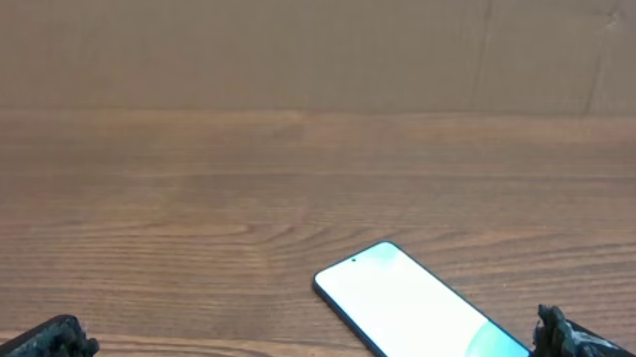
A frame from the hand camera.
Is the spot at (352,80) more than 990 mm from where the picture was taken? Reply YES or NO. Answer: NO
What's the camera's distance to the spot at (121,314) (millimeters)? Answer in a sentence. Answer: The range from the camera to the spot at (121,314) is 323 mm.
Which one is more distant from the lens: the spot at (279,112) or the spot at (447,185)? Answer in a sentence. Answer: Between the spot at (279,112) and the spot at (447,185), the one lying at greater depth is the spot at (279,112).
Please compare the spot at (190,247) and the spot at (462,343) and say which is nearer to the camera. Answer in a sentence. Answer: From the camera's viewpoint, the closer of the spot at (190,247) and the spot at (462,343) is the spot at (462,343).
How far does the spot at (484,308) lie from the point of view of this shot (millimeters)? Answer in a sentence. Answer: Looking through the camera, the spot at (484,308) is about 325 mm away.
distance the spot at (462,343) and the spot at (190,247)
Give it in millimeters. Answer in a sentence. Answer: The direct distance between the spot at (462,343) and the spot at (190,247) works out to 218 mm.
